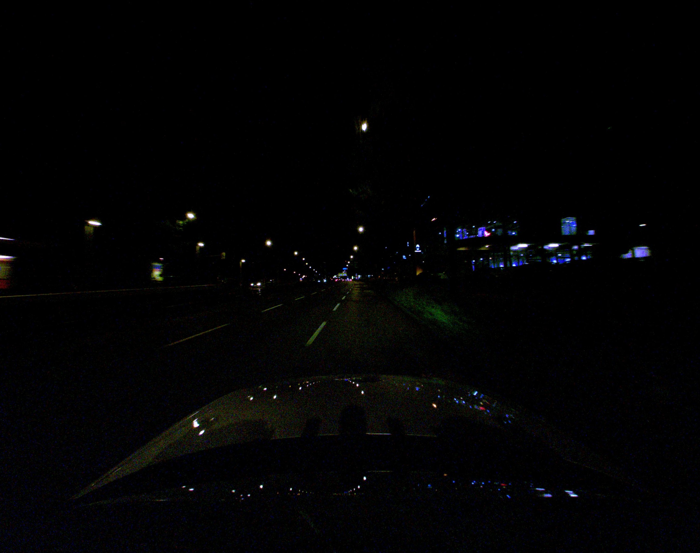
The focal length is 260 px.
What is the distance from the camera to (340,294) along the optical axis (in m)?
21.8

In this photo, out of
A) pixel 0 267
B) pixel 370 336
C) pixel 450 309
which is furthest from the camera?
pixel 0 267

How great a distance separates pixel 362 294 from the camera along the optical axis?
21.8 m

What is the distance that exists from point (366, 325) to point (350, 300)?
8.55 m

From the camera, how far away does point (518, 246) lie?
44.0 metres

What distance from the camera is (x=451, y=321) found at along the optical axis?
6.41 meters

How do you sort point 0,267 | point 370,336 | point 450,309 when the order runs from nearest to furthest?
point 370,336, point 450,309, point 0,267

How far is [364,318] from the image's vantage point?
9357 millimetres

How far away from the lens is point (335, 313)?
10720 mm

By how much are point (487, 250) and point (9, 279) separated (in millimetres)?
52640

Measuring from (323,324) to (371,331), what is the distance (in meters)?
1.92

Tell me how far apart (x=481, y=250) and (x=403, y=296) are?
41.6 metres

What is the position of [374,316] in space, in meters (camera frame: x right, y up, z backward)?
(0.72, -1.53, -9.83)

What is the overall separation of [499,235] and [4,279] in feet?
145

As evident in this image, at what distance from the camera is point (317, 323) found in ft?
27.7

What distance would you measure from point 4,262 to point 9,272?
476 mm

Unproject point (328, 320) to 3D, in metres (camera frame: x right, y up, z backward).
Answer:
(-0.91, -1.56, -9.06)

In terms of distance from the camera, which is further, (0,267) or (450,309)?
(0,267)

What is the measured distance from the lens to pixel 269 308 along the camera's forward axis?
1259cm

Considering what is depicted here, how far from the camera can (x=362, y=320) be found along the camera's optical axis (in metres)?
8.95

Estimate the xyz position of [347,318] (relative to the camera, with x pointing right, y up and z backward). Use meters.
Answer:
(-0.28, -1.55, -9.53)

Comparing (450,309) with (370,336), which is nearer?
(370,336)
